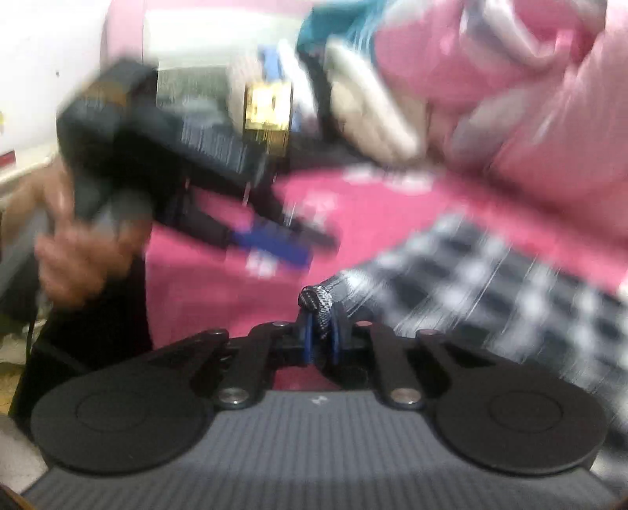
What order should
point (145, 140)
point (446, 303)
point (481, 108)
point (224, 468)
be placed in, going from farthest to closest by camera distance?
point (481, 108) > point (446, 303) > point (145, 140) > point (224, 468)

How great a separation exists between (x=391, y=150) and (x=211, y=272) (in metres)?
0.412

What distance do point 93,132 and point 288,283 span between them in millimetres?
193

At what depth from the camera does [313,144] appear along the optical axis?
0.466 metres

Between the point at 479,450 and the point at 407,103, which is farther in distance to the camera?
the point at 407,103

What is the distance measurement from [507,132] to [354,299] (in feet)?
1.101

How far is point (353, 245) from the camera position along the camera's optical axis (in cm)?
31.2

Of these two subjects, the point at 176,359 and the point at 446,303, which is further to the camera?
the point at 446,303

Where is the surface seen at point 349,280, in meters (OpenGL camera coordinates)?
(0.023, -0.024, -0.239)

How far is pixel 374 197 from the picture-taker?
1.457 feet

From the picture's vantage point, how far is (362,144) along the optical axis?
1.643ft

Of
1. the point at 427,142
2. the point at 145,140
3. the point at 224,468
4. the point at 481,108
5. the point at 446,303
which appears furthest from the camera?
the point at 427,142

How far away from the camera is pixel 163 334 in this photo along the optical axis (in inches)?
7.81

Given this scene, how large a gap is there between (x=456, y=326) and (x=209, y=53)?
1093 mm

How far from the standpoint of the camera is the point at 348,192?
458 mm

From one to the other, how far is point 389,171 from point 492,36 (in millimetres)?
317

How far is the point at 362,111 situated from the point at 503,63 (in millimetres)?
277

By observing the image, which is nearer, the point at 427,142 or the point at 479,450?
the point at 479,450

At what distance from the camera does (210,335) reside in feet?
0.282

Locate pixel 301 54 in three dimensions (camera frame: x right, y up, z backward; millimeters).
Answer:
(-41, 416, -522)

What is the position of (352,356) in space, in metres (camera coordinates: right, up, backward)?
(0.010, -0.033, -0.088)

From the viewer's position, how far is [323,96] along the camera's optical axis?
0.485 meters

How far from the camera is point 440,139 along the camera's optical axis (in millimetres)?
463
